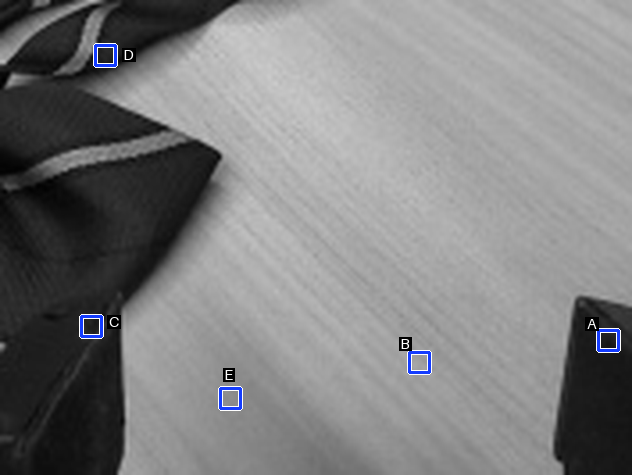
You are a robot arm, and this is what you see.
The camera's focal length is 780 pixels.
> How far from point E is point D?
About 7.6 centimetres.
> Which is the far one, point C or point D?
Point D.
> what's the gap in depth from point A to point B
About 5.1 centimetres.
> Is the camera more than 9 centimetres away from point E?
Yes.
